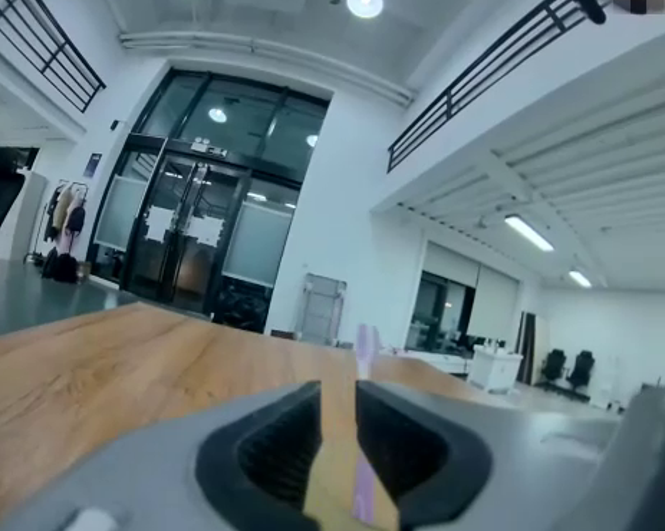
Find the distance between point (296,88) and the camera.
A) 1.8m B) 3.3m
B) 3.3m
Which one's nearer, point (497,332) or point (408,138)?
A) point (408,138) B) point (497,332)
A) point (408,138)
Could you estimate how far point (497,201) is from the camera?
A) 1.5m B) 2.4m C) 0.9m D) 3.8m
B) 2.4m
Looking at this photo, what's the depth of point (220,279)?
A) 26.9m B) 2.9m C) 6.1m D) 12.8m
B) 2.9m
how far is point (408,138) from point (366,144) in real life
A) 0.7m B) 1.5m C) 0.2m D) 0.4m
A) 0.7m
